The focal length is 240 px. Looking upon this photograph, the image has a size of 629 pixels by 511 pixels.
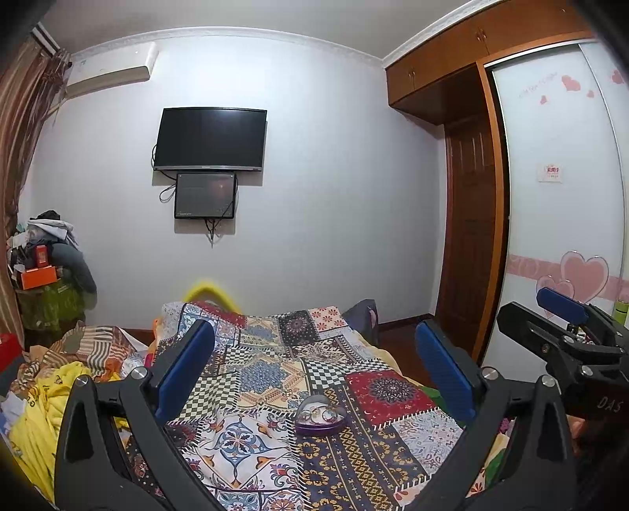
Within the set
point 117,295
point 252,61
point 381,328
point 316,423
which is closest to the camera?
point 316,423

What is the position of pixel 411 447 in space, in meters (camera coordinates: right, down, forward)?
(0.161, 0.328, 0.285)

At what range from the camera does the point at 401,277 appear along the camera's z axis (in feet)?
6.689

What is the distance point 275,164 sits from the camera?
153.9cm

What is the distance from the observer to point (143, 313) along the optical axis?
1.327 m

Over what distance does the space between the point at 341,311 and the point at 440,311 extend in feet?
3.411

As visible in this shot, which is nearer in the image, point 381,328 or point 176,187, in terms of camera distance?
point 176,187

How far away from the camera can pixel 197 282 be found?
4.769 ft

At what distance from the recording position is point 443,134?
195.1 centimetres

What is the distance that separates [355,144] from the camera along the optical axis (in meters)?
1.721

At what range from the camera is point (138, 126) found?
1145 millimetres

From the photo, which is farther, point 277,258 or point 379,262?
point 379,262

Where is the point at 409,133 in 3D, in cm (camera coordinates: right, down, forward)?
(84.9, -108.8, 188.8)

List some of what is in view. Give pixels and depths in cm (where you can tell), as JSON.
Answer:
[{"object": "patchwork bedspread", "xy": [275, 366], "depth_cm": 56.4}, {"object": "small purple heart-shaped jewelry box", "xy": [320, 420], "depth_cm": 38.0}, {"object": "TV", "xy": [210, 140], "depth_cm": 130.1}, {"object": "sliding door", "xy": [558, 197]}]

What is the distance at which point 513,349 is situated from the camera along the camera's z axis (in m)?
0.849

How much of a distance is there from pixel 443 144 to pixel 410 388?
2300mm

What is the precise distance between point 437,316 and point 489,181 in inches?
53.73

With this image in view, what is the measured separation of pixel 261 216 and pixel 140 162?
0.936m
